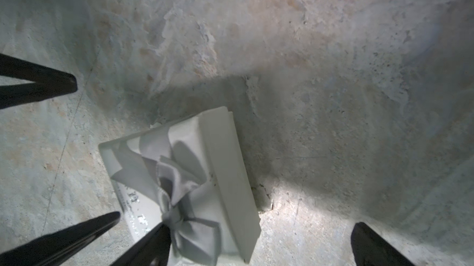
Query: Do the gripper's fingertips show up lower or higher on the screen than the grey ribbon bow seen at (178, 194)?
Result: lower
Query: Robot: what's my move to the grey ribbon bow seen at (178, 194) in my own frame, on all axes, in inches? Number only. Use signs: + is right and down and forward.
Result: -1.5, -1.0, +0.0
